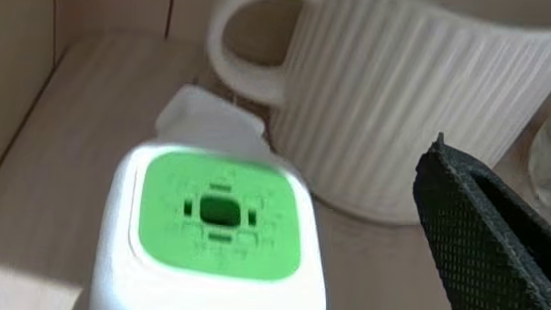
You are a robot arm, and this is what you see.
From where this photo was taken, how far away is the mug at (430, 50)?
I'd estimate 206 millimeters.

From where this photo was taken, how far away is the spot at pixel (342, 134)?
I'd estimate 239 millimeters.

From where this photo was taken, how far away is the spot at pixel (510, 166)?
I'd estimate 301 millimeters.

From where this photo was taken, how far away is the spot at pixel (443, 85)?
I'd estimate 214 millimeters.

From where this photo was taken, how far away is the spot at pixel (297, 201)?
I'd estimate 151 millimeters.

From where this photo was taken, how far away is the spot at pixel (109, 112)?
I'd estimate 280 millimeters.

